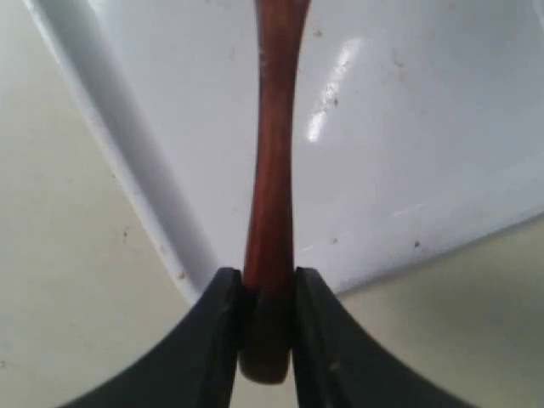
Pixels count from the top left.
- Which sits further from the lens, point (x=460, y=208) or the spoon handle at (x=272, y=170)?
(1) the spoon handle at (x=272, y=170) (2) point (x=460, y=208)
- 2
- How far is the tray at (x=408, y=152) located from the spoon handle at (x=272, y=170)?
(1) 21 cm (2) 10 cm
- 2
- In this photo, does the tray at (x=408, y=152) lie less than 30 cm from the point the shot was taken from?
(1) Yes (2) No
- 1
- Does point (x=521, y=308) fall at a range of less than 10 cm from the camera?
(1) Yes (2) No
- 2
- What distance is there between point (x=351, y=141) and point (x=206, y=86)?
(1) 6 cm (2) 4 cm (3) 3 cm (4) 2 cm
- 1
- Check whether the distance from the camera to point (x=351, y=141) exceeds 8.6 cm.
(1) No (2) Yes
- 2
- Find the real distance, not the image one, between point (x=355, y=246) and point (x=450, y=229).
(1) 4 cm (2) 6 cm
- 1
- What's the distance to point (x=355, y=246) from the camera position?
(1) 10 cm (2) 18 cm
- 2
